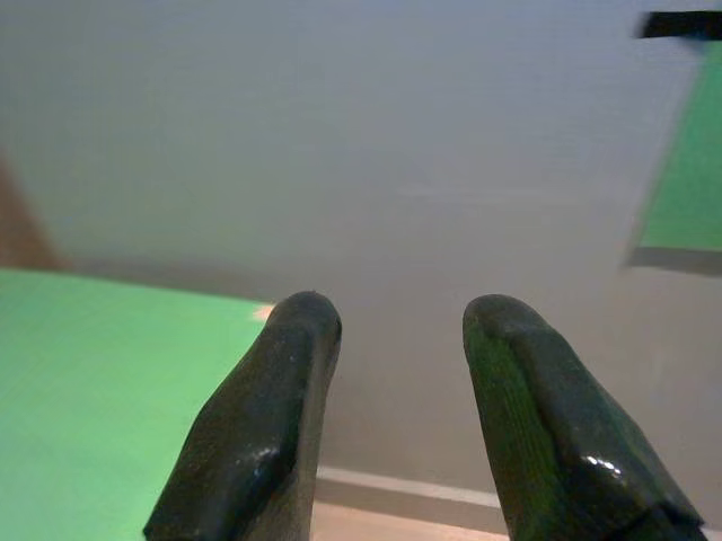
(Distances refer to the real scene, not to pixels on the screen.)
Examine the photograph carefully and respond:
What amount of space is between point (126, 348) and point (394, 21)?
371 millimetres

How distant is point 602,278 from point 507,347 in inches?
16.52

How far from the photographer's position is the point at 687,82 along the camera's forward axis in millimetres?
321

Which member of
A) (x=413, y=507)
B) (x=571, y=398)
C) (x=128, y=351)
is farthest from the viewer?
(x=413, y=507)

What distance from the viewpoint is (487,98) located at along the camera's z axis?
36.1 cm

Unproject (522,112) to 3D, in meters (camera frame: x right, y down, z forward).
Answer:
(0.125, -0.127, 0.361)

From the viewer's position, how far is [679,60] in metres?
0.314

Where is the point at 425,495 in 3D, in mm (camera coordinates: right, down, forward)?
(107, 390, 805)

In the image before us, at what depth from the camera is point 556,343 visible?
7.3 centimetres

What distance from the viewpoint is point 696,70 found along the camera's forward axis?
315mm

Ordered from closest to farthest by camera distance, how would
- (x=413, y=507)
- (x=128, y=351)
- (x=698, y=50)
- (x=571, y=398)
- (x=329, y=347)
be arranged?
(x=571, y=398)
(x=329, y=347)
(x=698, y=50)
(x=128, y=351)
(x=413, y=507)

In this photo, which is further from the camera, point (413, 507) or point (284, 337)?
point (413, 507)

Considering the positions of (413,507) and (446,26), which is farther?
(413,507)

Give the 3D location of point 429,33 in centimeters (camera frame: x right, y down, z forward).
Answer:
(4.8, -17.8, 33.8)

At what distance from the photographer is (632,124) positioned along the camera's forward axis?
347 millimetres

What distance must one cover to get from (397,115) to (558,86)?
126mm

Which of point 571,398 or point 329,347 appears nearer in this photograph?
point 571,398

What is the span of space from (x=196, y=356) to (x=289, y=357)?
0.392 m

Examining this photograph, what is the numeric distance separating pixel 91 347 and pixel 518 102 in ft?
1.444

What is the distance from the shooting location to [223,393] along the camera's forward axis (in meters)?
0.065

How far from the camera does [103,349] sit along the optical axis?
17.14 inches

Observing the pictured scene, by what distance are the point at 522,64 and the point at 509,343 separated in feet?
1.075

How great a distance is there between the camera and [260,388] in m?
0.063
